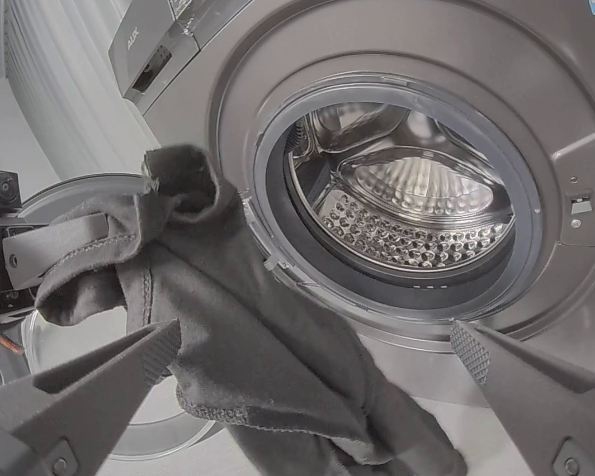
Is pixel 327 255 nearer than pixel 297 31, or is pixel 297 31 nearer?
pixel 297 31

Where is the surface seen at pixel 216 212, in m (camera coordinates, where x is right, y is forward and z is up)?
(-0.037, 0.131, 0.011)

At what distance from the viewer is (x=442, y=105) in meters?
0.182

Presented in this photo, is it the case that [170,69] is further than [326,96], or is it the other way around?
[170,69]

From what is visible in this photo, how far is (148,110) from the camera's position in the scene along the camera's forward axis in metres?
0.382

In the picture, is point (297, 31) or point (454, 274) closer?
point (297, 31)

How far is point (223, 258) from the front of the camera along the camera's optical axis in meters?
0.134

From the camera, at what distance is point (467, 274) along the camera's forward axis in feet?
1.176

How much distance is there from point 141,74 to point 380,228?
0.484m

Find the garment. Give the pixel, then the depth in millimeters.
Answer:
(262,355), 120 millimeters

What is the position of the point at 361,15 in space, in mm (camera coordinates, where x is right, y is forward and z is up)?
(46, 166, 158)

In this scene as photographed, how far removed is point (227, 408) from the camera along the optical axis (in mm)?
106

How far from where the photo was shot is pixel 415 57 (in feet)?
0.569

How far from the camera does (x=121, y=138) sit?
1.482 m

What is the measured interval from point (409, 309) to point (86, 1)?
178.2 cm

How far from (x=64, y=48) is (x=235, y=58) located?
2022mm

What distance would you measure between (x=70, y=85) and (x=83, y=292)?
2.243m

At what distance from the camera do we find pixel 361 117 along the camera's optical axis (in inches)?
20.86
